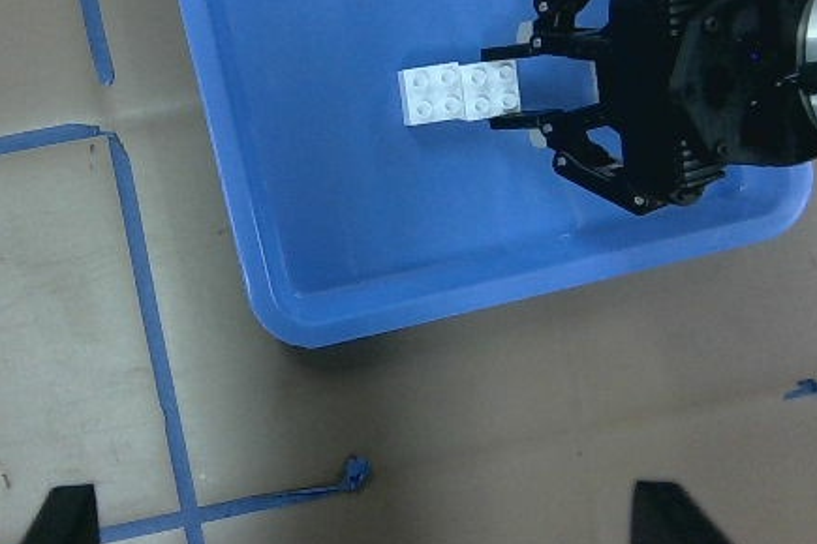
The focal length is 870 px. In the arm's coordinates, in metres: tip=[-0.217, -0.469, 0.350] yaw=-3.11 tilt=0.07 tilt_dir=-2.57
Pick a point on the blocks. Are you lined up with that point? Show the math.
Blocks: at (459, 92)
Going straight down, the gripper lands at: (284, 236)
Gap right in the image ≈ 0.100 m
Gap up in the image ≈ 0.083 m
Image right, in the arm's axes = (cos(yaw), sin(yaw)) = (cos(-3.11), sin(-3.11)) = (-1.000, -0.032)
Image up, in the arm's axes = (-sin(yaw), cos(yaw)) = (0.032, -1.000)
Move = gap right * image right + gap up * image up = 0.100 * (-1.000, -0.032) + 0.083 * (0.032, -1.000) = (-0.097, -0.086) m
Goal = tip + move = (-0.217, -0.469) + (-0.097, -0.086) = (-0.314, -0.555) m
Length of the move = sqrt((-0.097)^2 + (-0.086)^2) = 0.130 m
Lined up (within 0.02 m)? 0.130 >= 0.02, so no
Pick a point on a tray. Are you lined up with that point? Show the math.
Tray: at (447, 306)
Going straight down, the gripper lands at: (284, 236)
Gap right in the image ≈ 0.091 m
Gap up in the image ≈ -0.039 m
Image right, in the arm's axes = (cos(yaw), sin(yaw)) = (cos(-3.11), sin(-3.11)) = (-1.000, -0.032)
Image up, in the arm's axes = (-sin(yaw), cos(yaw)) = (0.032, -1.000)
Move = gap right * image right + gap up * image up = 0.091 * (-1.000, -0.032) + (-0.039) * (0.032, -1.000) = (-0.092, 0.036) m
Goal = tip + move = (-0.217, -0.469) + (-0.092, 0.036) = (-0.309, -0.433) m
Length of the move = sqrt((-0.092)^2 + 0.036^2) = 0.099 m
Lined up (within 0.02 m)? 0.099 >= 0.02, so no
